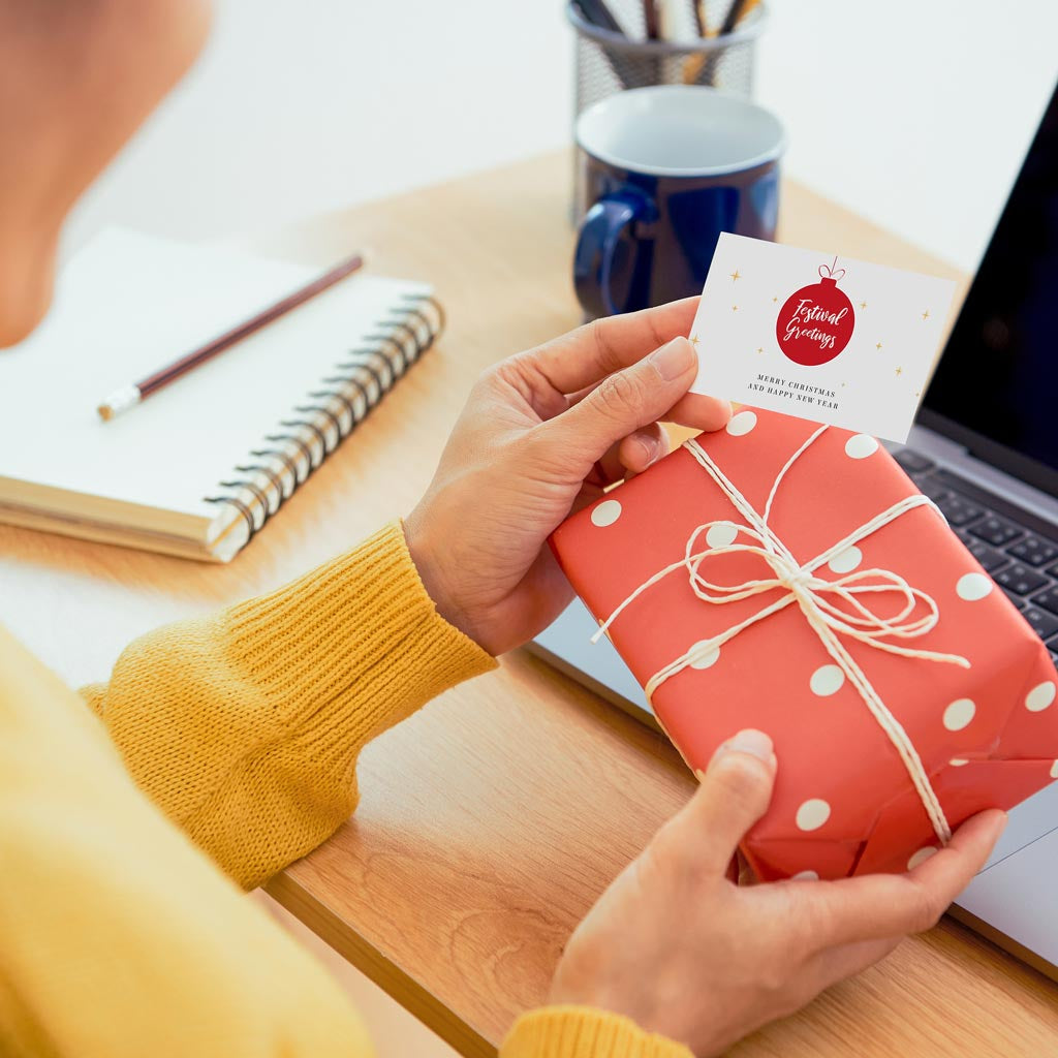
The depth of the blue ceramic mug located at (668, 190) is 32.3 in.
Looking through the camera, the pencil located at (221, 343) is about 33.7 in away.
As the crow flies, the pencil located at (221, 343) to the greeting card located at (818, 335) is 12.9 in.
